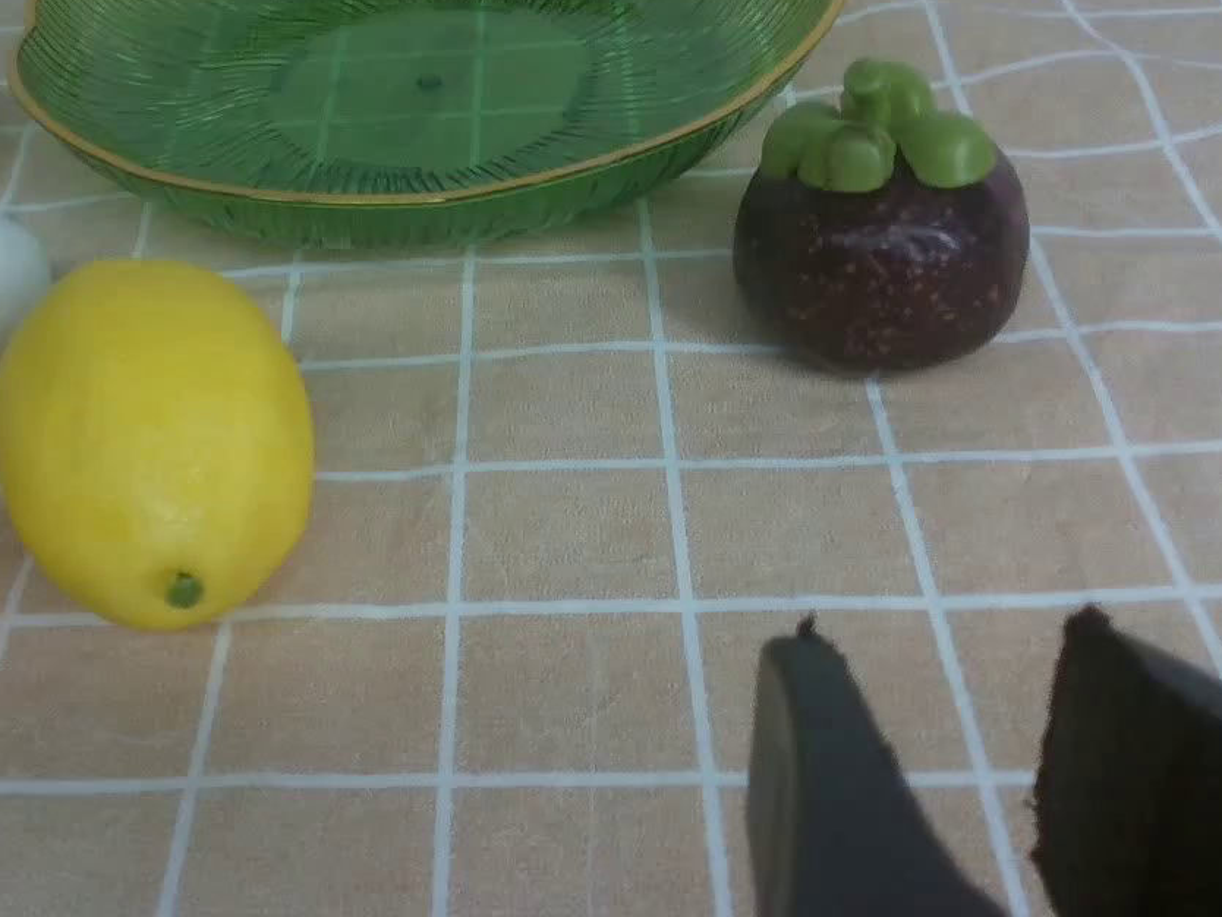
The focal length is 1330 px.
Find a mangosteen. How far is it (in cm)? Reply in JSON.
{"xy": [881, 249], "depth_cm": 28.1}
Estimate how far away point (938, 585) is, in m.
0.268
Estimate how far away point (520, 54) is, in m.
0.442
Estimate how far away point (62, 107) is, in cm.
39.3
